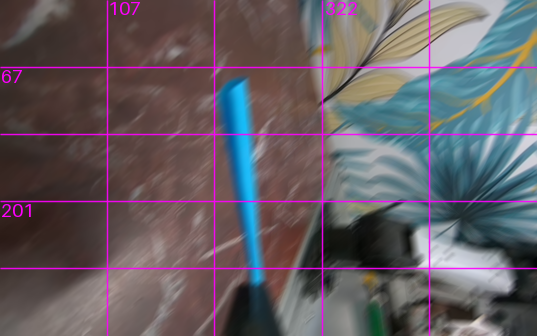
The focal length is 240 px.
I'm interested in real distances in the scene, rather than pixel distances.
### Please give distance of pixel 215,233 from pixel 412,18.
617 millimetres.

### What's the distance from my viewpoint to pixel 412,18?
554 millimetres.

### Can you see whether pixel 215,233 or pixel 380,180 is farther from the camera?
Pixel 380,180.

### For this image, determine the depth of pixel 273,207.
348 millimetres.

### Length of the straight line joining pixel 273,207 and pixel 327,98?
451 millimetres.

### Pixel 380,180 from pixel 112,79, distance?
729 millimetres.

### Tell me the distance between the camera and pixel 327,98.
697 millimetres.

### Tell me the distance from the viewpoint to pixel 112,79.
157 millimetres.

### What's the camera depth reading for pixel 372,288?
858 millimetres.

